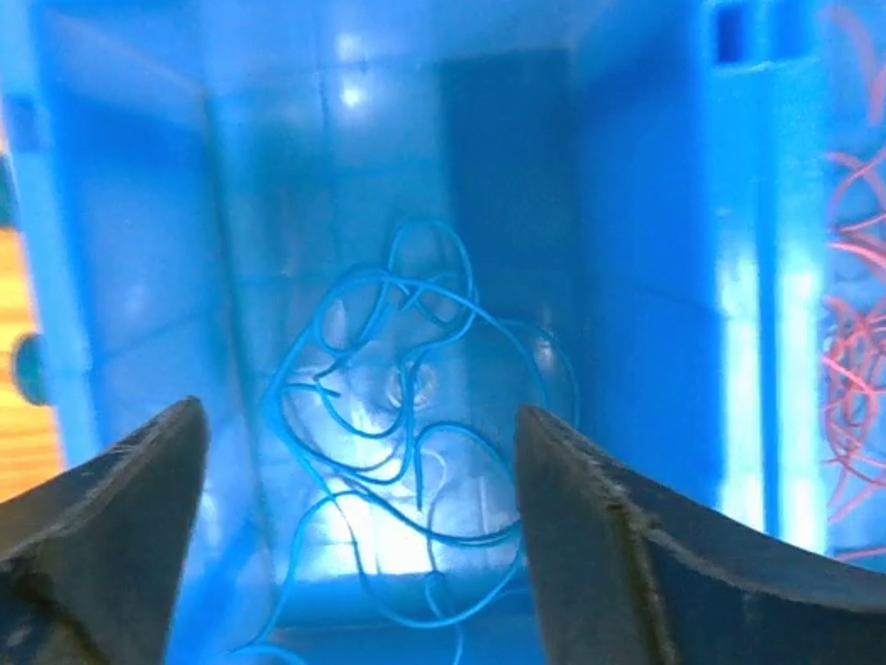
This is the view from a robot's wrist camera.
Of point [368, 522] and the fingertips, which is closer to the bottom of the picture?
point [368, 522]

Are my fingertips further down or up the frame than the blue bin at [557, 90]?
down

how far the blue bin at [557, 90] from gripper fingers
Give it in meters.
0.15 meters

